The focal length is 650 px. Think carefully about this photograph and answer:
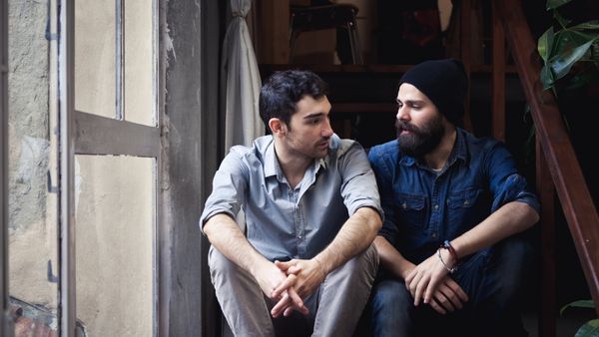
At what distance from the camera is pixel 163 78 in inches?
94.3

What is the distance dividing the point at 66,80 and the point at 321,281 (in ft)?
3.06

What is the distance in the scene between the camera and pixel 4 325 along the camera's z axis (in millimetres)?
1130

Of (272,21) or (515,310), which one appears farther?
(272,21)

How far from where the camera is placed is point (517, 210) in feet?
6.70

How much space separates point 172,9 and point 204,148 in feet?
1.73

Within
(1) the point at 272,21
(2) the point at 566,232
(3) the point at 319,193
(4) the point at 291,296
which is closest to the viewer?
(4) the point at 291,296

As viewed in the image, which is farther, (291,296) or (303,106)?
(303,106)

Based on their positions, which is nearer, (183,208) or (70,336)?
(70,336)

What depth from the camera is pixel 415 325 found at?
6.83 feet

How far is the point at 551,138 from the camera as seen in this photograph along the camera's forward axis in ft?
6.20

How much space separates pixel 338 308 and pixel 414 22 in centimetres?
358

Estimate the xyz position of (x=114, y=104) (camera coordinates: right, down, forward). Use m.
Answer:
(-0.55, -0.19, 1.95)

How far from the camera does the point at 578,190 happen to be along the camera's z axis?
1.79m

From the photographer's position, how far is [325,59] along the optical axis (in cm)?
551

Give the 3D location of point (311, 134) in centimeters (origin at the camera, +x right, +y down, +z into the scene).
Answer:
(4, -12, 227)

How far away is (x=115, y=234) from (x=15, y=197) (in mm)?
657

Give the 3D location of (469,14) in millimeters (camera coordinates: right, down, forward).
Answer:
(762, -690, 2922)

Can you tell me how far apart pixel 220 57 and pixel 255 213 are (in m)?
0.84

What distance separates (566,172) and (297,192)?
34.3 inches

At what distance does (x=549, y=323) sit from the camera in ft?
6.96

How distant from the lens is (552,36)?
194cm

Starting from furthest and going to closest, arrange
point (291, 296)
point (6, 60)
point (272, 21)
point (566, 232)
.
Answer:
point (272, 21) → point (566, 232) → point (291, 296) → point (6, 60)
